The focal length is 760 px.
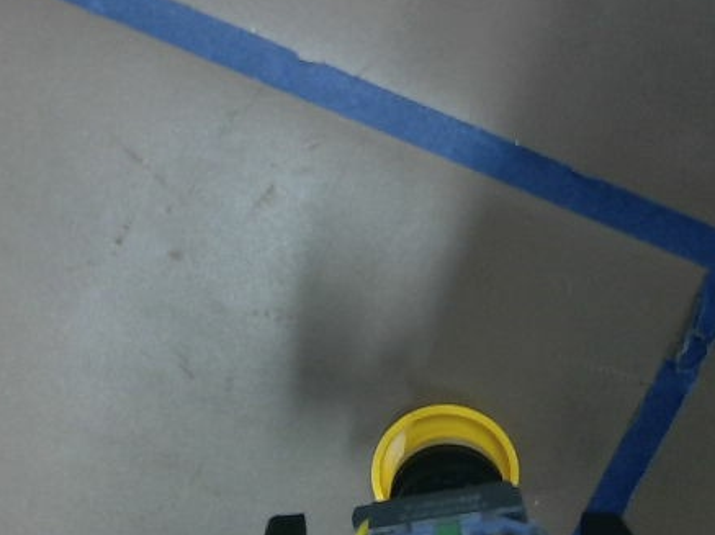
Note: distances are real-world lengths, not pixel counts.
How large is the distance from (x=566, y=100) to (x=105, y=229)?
11.9 cm

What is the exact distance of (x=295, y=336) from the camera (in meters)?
0.198

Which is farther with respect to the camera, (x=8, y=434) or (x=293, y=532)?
(x=8, y=434)

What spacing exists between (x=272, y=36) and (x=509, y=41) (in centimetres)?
5.7

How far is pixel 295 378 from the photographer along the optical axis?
20.1cm

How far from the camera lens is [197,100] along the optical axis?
18.7 centimetres

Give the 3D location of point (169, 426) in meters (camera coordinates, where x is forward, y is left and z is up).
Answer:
(0.205, 0.051, -0.043)

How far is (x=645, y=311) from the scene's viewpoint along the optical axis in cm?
19.3

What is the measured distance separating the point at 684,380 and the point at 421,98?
0.100 m

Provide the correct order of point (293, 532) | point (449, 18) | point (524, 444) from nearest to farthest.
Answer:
point (293, 532)
point (449, 18)
point (524, 444)

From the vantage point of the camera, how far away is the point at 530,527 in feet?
0.471

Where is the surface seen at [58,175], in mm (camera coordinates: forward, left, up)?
(193, 75, 23)

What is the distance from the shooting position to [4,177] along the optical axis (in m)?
0.193

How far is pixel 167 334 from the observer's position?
0.656 feet

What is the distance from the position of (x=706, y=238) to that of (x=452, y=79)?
0.075 m

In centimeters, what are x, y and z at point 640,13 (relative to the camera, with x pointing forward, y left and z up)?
(17.8, -6.7, 6.0)

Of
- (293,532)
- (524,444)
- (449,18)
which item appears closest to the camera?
(293,532)

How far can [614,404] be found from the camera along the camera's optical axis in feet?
0.651

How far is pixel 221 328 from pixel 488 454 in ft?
0.249

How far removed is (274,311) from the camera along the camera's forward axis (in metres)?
0.197
